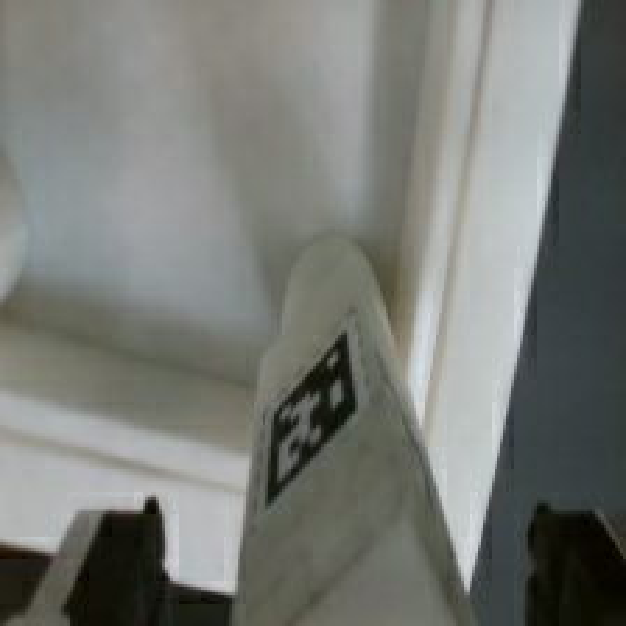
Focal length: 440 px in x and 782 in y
1. what is distance of the surface at x=515, y=521 to the camera
A. 79 mm B. 168 mm
B. 168 mm
2. From this vantage point, how far off is the surface at x=104, y=487?
A. 230 mm B. 130 mm C. 720 mm D. 407 mm
B. 130 mm
3. Could you check if the panel at x=169, y=197 is closer to the camera than 90 mm?
A. Yes B. No
B. No
4. How far away does the leg at x=350, y=420 sit from the point where this was shot?
A. 40 mm B. 57 mm C. 115 mm D. 81 mm
D. 81 mm
5. Is the surface at x=96, y=504 out past 250 mm from the camera?
A. No B. Yes
A. No
6. From where the camera stands, is the surface at x=361, y=456 or the surface at x=82, y=342 closer?
A. the surface at x=82, y=342 B. the surface at x=361, y=456
B. the surface at x=361, y=456
